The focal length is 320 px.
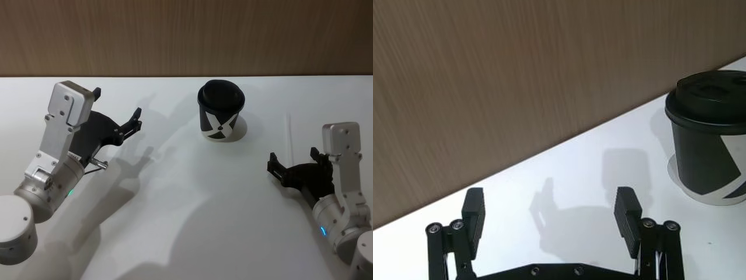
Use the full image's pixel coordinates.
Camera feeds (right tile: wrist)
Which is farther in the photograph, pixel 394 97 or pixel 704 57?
pixel 704 57

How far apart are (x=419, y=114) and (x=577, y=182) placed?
0.19 m

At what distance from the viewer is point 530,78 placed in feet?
1.27

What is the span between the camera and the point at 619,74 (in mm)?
455

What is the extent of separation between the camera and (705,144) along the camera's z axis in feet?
0.87

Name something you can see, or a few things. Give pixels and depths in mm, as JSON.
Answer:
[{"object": "cup", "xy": [712, 153], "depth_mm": 269}]

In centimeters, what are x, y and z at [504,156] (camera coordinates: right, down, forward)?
(-7.2, 2.1, 41.3)

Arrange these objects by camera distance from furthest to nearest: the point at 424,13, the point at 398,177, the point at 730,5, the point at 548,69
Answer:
1. the point at 730,5
2. the point at 548,69
3. the point at 398,177
4. the point at 424,13

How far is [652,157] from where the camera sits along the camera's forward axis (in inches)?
15.07

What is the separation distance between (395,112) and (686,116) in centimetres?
28.0

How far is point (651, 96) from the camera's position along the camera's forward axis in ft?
1.66

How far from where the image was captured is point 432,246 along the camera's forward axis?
0.14 m

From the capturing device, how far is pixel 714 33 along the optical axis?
1.704 ft

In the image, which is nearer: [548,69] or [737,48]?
[548,69]

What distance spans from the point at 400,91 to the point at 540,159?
188 millimetres

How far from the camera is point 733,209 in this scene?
299 millimetres

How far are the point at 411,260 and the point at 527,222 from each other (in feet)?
0.40

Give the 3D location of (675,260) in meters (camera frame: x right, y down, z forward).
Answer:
(0.049, 0.050, 0.139)
